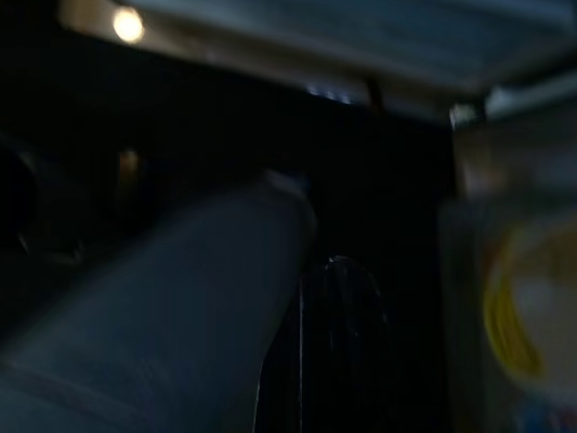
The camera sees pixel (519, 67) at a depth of 39.1 cm.
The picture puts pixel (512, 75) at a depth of 41.2 cm.
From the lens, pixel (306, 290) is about 8.7 cm away.
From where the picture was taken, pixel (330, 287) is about 8.8 cm away.
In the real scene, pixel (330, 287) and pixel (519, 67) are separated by 39.3 cm, point to point.
